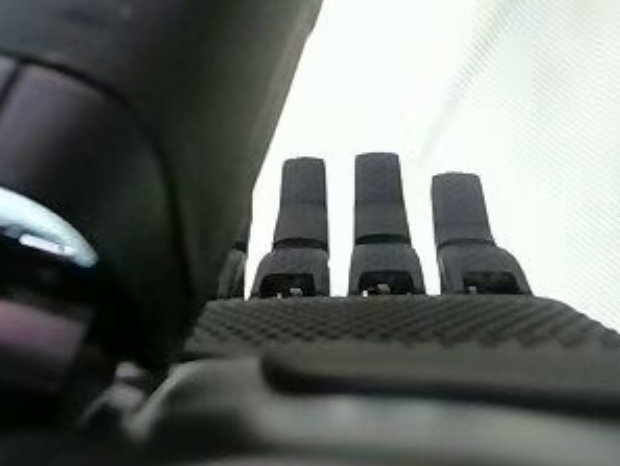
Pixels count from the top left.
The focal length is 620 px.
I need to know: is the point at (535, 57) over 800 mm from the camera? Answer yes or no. no
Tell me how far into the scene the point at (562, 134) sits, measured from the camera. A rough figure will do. 333 mm
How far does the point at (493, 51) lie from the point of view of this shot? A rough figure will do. 334 mm
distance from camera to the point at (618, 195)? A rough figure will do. 333 mm
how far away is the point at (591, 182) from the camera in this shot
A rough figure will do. 334 mm
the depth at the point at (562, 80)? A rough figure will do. 328 mm
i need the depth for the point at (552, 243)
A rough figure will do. 345 mm
